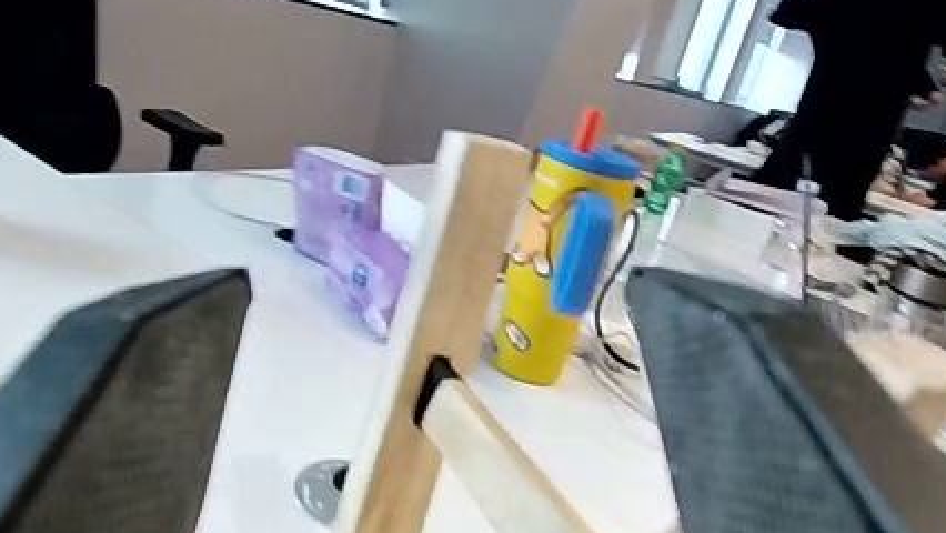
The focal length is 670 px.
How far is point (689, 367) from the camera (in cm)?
8.2
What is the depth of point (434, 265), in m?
0.22
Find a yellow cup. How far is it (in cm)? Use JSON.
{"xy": [582, 189], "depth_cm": 52.7}
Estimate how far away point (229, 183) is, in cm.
91.7
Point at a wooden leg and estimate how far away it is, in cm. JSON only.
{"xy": [480, 183], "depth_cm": 21.5}
